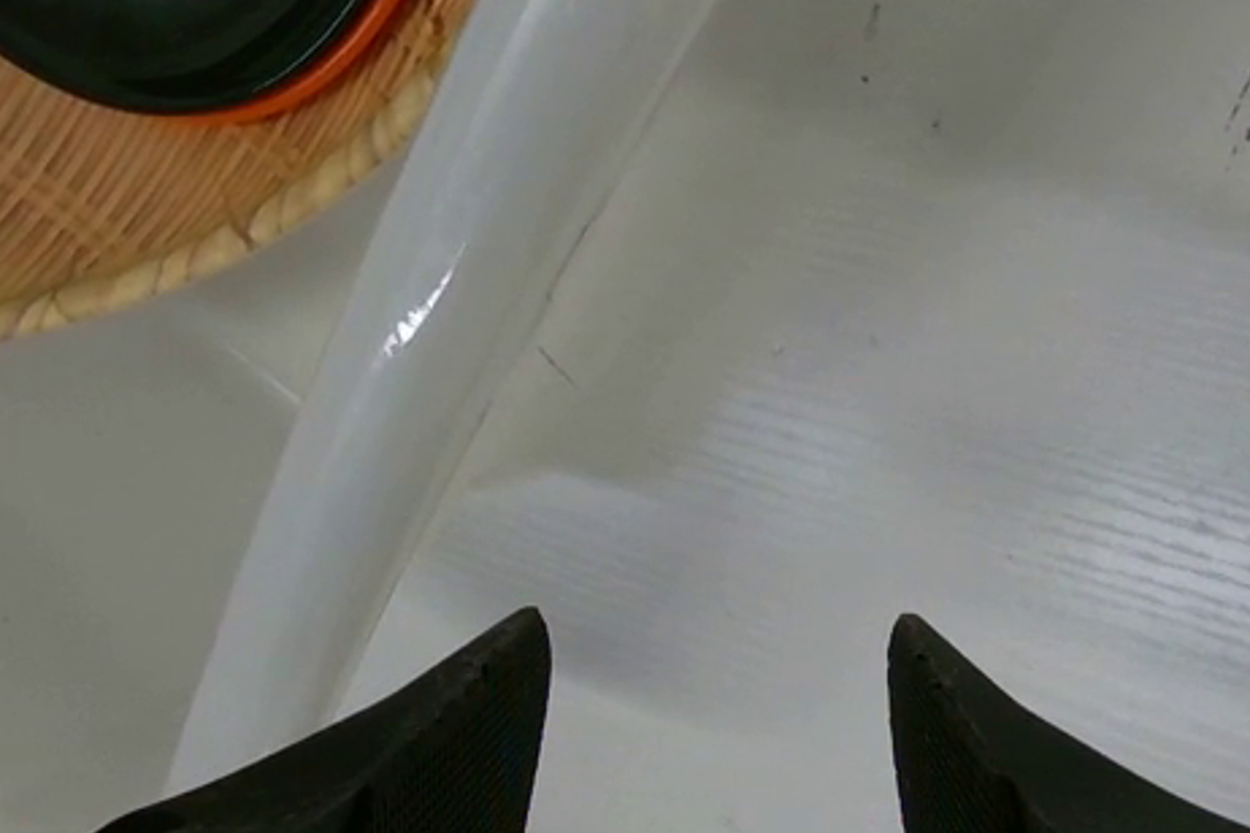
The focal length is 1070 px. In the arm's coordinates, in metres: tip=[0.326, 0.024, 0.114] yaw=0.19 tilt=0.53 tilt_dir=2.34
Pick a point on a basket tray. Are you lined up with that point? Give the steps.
Basket tray: pixel (31, 182)
Going straight down, the gripper lands at: (876, 397)
Offset right in the image ≈ -0.187 m
Offset up in the image ≈ 0.046 m
Image right, in the arm's axes = (cos(yaw), sin(yaw)) = (cos(0.19), sin(0.19)) = (0.982, 0.189)
Image up, in the arm's axes = (-sin(yaw), cos(yaw)) = (-0.189, 0.982)
Move = offset right × image right + offset up × image up = -0.187 × (0.982, 0.189) + 0.046 × (-0.189, 0.982) = (-0.192, 0.010) m
New position = tip + move = (0.326, 0.024) + (-0.192, 0.010) = (0.134, 0.034) m
Distance to move = √((-0.192)² + 0.010²) = 0.192 m
Lined up (within 0.02 m)? 0.192 ≥ 0.02, so no
